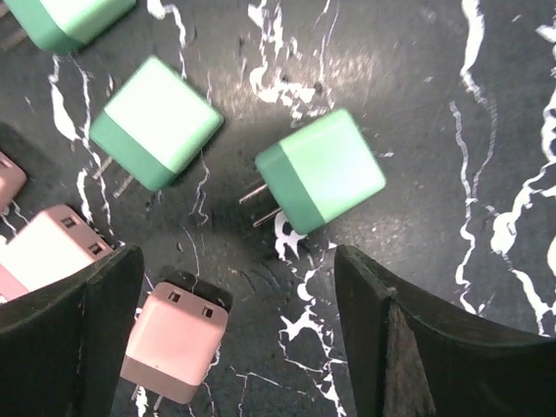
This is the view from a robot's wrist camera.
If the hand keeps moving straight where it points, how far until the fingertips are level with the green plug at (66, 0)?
Looks like 9.3 cm.
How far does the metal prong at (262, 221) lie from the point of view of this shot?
The camera is 21.3 cm from the metal prong at (262, 221).
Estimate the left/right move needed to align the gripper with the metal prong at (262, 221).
Roughly 1.0 cm right.
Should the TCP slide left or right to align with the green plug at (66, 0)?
It's left for the green plug at (66, 0).
